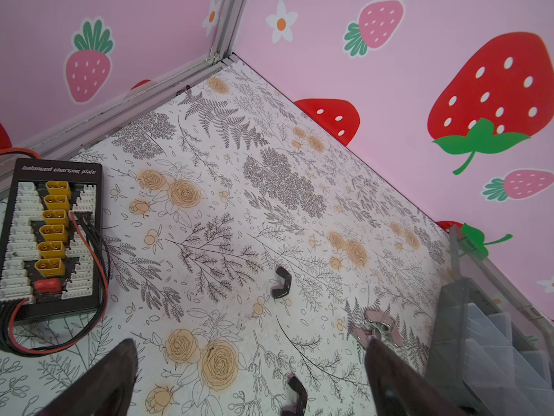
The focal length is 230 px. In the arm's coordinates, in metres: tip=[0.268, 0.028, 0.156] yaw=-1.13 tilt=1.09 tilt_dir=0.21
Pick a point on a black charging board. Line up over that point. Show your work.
Black charging board: at (48, 238)
Going straight down, the gripper lands at: (181, 370)
Offset right in the image ≈ -0.129 m
Offset up in the image ≈ 0.087 m
Image right, in the arm's axes = (cos(yaw), sin(yaw)) = (cos(-1.13), sin(-1.13)) = (0.427, -0.904)
Image up, in the arm's axes = (-sin(yaw), cos(yaw)) = (0.904, 0.427)
Move = offset right × image right + offset up × image up = -0.129 × (0.427, -0.904) + 0.087 × (0.904, 0.427) = (0.024, 0.154) m
New position = tip + move = (0.268, 0.028) + (0.024, 0.154) = (0.292, 0.182) m
Distance to move = √(0.024² + 0.154²) = 0.156 m
Lined up to begin with (within 0.02 m)? 0.156 ≥ 0.02, so no
